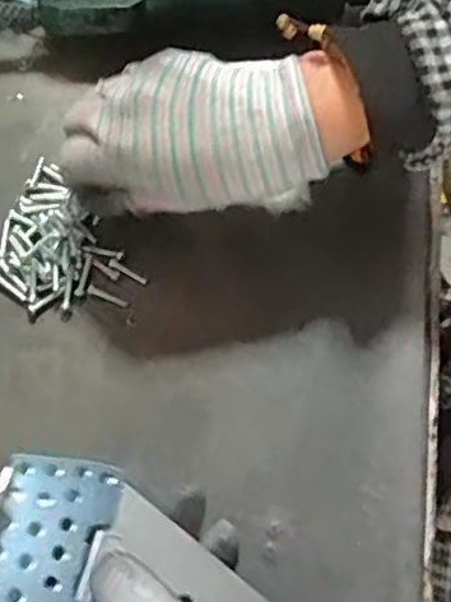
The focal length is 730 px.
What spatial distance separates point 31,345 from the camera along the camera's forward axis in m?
0.379

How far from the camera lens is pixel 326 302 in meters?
0.380

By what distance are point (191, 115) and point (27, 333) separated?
0.144 meters

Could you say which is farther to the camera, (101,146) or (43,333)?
(43,333)

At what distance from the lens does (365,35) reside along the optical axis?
0.327 meters

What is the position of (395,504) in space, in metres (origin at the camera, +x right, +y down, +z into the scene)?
(0.078, 0.090, 0.353)

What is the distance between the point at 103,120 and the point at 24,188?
0.092m

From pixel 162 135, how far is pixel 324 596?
0.214 metres

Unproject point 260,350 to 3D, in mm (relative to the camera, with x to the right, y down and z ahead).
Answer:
(17, 23, 373)

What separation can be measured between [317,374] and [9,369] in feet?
0.504

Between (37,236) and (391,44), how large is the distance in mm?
208

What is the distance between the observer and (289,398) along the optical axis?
0.365m

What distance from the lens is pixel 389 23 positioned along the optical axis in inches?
12.78

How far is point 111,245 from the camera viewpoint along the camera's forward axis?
1.287 feet

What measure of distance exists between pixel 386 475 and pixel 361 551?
3.5 cm

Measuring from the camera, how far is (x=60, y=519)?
282 mm

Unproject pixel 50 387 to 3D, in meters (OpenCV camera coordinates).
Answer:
(-0.087, 0.041, 0.373)

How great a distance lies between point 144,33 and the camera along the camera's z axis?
418 mm

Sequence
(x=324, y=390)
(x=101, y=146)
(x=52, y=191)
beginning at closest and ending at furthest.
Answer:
(x=101, y=146)
(x=324, y=390)
(x=52, y=191)

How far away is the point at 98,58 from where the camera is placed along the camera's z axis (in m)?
0.426

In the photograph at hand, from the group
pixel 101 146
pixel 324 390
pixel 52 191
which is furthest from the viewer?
pixel 52 191
